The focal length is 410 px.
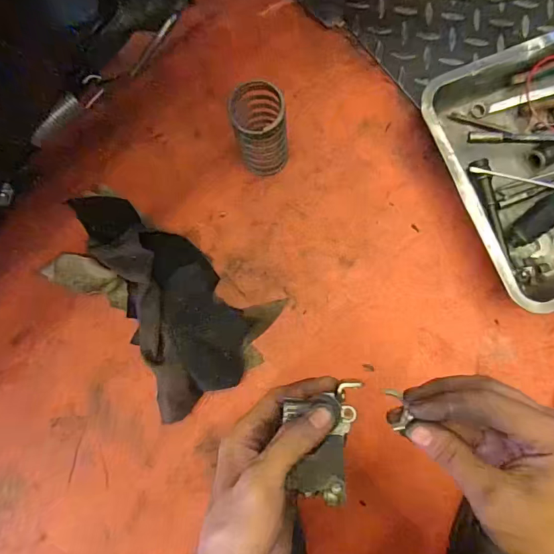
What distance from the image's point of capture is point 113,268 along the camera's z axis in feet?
1.600

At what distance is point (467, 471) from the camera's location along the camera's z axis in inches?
8.45

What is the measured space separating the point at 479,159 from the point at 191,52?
37.9 cm

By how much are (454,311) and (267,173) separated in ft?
0.915

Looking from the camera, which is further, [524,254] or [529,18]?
[529,18]

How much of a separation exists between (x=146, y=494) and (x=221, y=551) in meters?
0.290

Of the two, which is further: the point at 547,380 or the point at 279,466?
the point at 547,380

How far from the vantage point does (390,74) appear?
1.674ft

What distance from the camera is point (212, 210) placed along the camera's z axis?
0.503 metres

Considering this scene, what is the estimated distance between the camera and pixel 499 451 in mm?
242

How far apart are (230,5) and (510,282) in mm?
477

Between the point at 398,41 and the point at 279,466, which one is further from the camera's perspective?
the point at 398,41

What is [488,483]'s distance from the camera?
208 millimetres

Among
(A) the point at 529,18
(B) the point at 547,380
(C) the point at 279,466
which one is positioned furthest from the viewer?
(A) the point at 529,18

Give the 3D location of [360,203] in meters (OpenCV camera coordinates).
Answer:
(0.103, -0.090, 0.496)

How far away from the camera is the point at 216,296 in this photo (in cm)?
48.4

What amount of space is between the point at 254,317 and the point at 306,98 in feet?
0.912

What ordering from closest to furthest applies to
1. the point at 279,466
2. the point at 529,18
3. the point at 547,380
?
the point at 279,466 → the point at 547,380 → the point at 529,18

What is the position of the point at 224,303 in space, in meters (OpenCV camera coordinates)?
(-0.061, 0.032, 0.484)

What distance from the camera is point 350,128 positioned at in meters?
0.506

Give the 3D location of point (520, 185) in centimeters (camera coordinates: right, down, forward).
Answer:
(28.6, -10.8, 45.9)

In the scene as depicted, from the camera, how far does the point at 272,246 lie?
1.618ft

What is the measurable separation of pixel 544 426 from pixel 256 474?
158 mm
